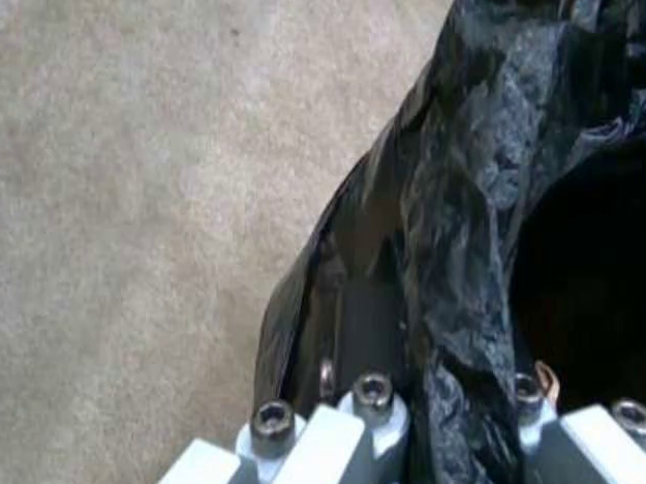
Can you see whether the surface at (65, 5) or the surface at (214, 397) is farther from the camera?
I think the surface at (65, 5).
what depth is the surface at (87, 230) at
Looks like 476 mm.
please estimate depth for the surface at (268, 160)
Roughly 611 mm.
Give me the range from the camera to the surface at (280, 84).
Looks like 677 mm.
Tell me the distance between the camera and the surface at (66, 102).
Roughly 520 mm from the viewpoint.
